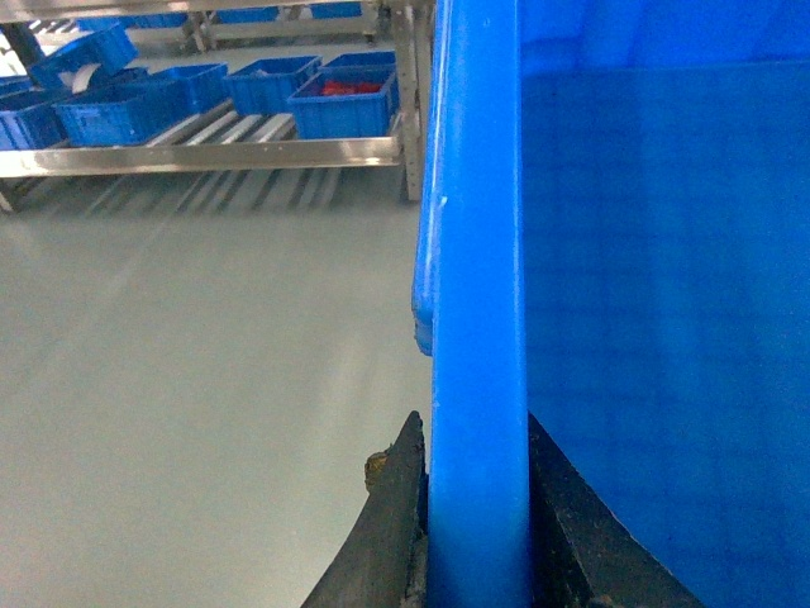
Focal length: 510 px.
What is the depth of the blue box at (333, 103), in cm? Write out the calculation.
Actual span ≈ 34.4 cm
Edge pixels: (290, 105), (394, 101)
Span in pixels = √((394 - 290)² + (105 - 101)²) = 104 px
Distance from the camera = focal length × actual span / span in pixels = 510 × 34.4 / 104 = 168.7 cm
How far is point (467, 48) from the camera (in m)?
0.108
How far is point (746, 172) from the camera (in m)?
0.263
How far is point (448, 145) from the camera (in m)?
0.097
